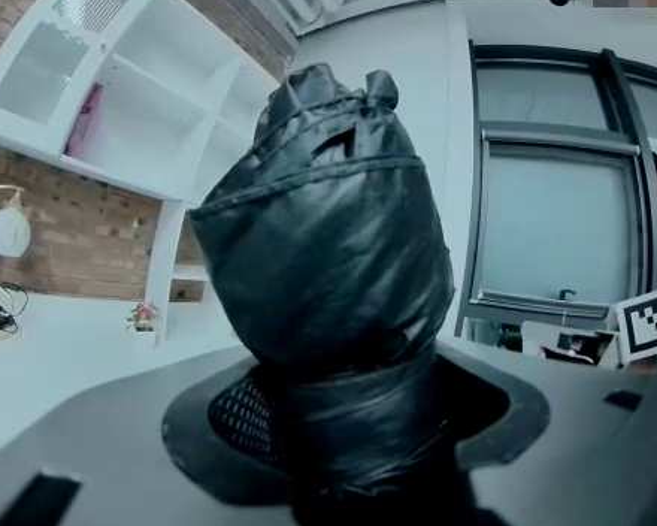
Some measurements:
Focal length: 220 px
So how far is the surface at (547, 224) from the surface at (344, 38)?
1623 millimetres

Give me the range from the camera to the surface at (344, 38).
1013 millimetres

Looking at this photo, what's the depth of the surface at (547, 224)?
748 millimetres

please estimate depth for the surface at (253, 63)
730 millimetres

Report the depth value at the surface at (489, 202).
902 millimetres

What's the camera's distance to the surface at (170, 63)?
632 millimetres

